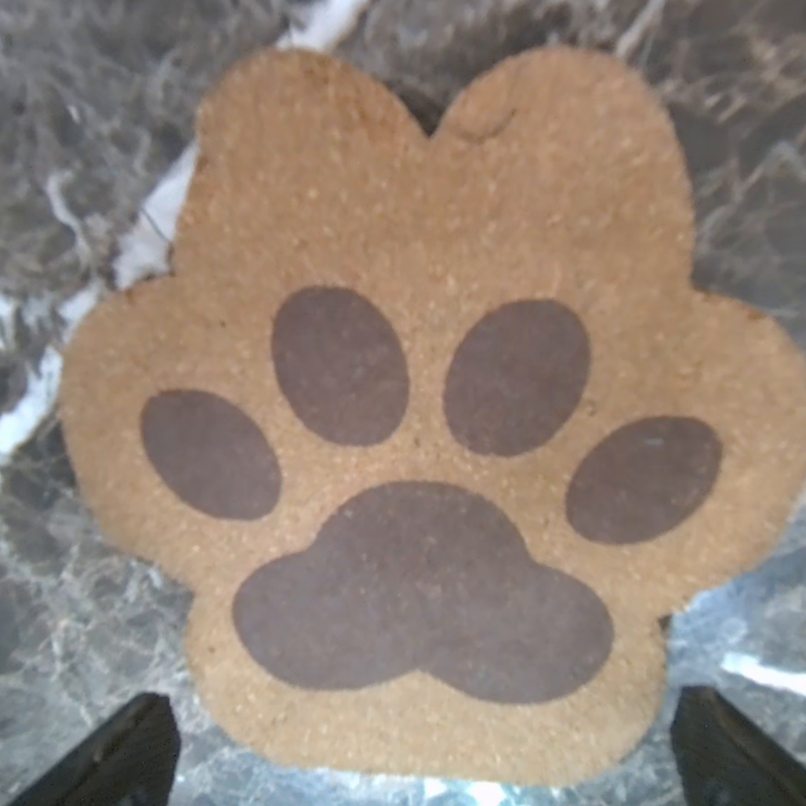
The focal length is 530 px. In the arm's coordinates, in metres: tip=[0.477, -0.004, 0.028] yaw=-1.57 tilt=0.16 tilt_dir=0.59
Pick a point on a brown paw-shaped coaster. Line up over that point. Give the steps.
Brown paw-shaped coaster: pixel (429, 424)
Where the gripper would land: (423, 684)
Offset right in the picture: about 0.001 m
Offset up in the picture: about 0.050 m
Picture right, in the arm's axes = (cos(yaw), sin(yaw)) = (cos(-1.57), sin(-1.57)) = (0.001, -1.000)
Picture up, in the arm's axes = (-sin(yaw), cos(yaw)) = (1.000, 0.001)
Move = offset right * picture right + offset up * picture up = 0.001 * (0.001, -1.000) + 0.050 * (1.000, 0.001) = (0.050, -0.001) m
Target = tip + move = (0.477, -0.004) + (0.050, -0.001) = (0.527, -0.005) m
Distance to move = sqrt(0.050^2 + (-0.001)^2) = 0.050 m
Already lined up (within 0.02 m)? 0.050 >= 0.02, so no
